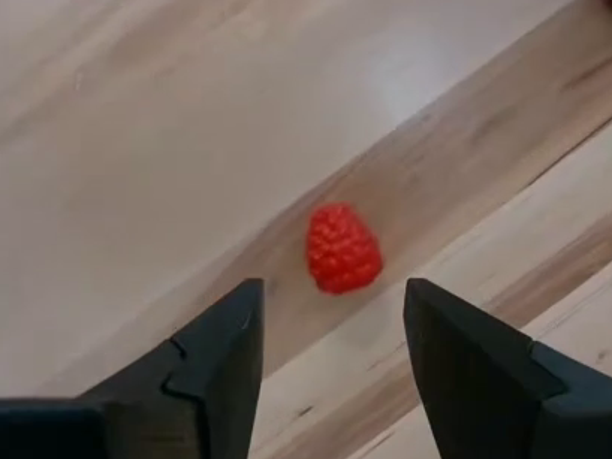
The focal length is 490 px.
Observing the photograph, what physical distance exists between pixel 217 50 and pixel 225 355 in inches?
4.29

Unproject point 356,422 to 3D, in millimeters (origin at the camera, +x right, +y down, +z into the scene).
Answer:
(19, 71, 180)

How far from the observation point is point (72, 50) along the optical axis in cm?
14.2

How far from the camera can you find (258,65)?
15.1cm

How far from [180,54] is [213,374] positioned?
4.48 inches

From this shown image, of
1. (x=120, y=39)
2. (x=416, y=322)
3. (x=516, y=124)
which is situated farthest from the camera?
(x=516, y=124)

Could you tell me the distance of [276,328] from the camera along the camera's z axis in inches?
6.64

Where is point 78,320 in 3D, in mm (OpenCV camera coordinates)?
(-75, 30, 158)

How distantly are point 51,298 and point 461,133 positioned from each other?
14.6 centimetres

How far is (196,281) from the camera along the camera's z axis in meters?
0.161

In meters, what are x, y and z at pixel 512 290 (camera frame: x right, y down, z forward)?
(0.076, 0.023, 0.179)

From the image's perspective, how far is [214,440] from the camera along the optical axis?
0.211 feet

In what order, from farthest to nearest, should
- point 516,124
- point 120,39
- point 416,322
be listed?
point 516,124
point 120,39
point 416,322

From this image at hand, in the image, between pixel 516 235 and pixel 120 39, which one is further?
pixel 516 235

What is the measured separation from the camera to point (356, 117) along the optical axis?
0.159m

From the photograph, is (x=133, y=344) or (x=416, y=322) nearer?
(x=416, y=322)

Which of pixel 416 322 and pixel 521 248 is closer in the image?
pixel 416 322

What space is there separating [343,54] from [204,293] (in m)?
0.091

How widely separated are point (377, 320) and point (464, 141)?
6.9 cm

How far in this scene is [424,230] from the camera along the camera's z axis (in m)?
0.170

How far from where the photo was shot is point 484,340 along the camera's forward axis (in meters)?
0.076

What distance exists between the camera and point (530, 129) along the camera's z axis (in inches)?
6.62

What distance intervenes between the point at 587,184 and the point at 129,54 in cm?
16.3
